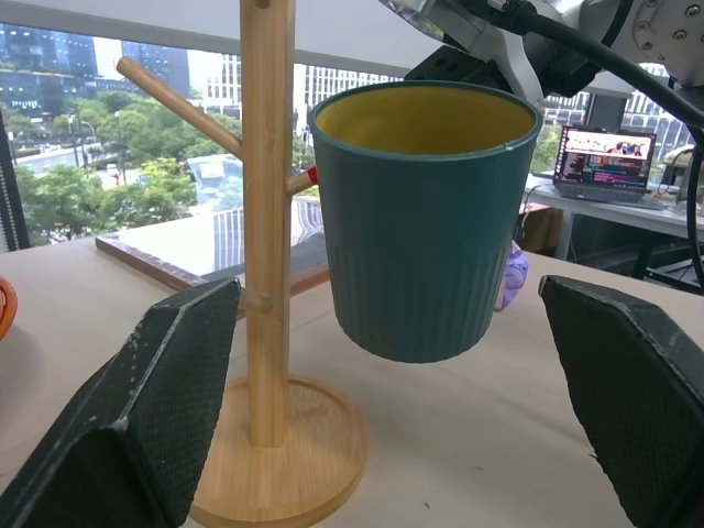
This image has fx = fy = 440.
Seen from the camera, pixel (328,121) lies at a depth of 19 centimetres.
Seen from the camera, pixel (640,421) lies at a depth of 7 centimetres.
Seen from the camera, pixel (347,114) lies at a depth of 20 centimetres.
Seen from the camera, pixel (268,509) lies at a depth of 22 centimetres.
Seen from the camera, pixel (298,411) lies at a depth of 29 centimetres.
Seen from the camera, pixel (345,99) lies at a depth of 20 centimetres.
